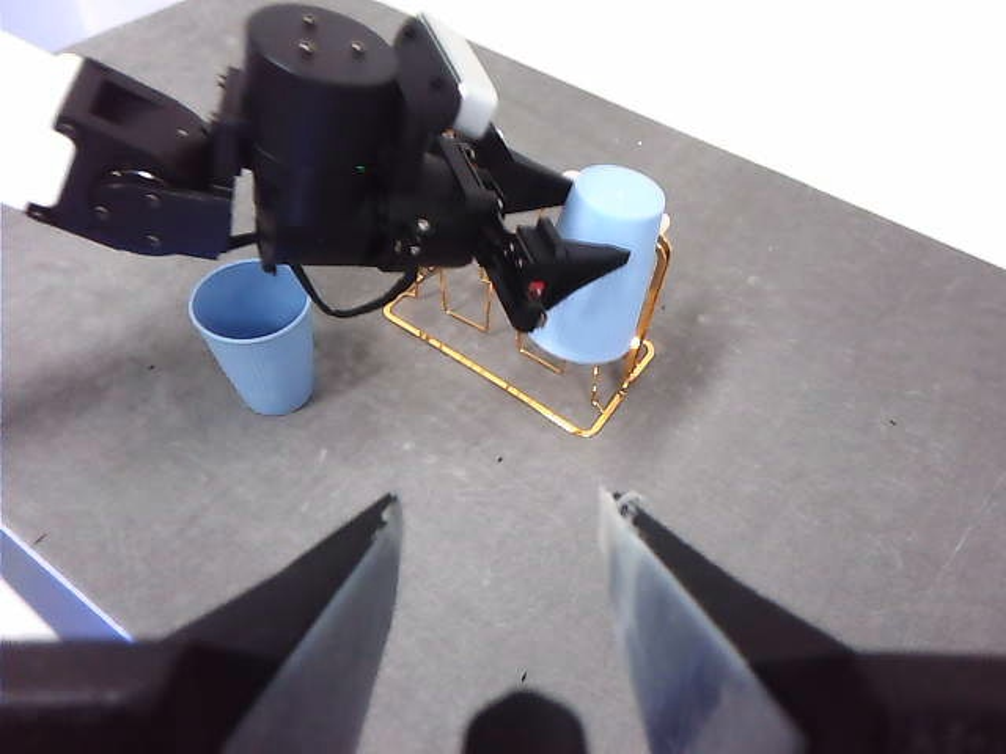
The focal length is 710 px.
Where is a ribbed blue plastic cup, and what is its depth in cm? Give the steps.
Location: (249, 313)
Endpoints: (223, 266), (306, 400)
Apparent span = √((306 − 223)² + (400 − 266)²) = 158 px
Physical span ≈ 12.0 cm
Distance = focal length × physical span / apparent span = 710 × 12.0 / 158 = 53.9 cm
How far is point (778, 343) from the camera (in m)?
0.667
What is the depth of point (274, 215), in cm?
32.2
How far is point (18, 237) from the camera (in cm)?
65.7
